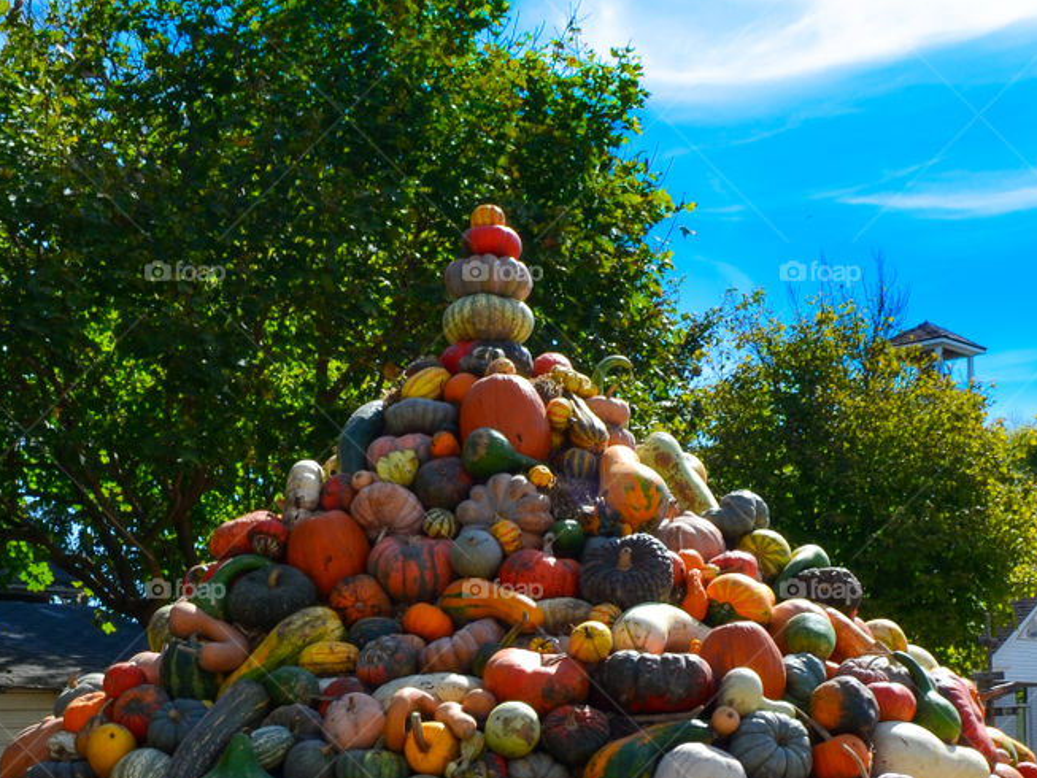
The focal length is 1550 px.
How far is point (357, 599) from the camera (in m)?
8.961
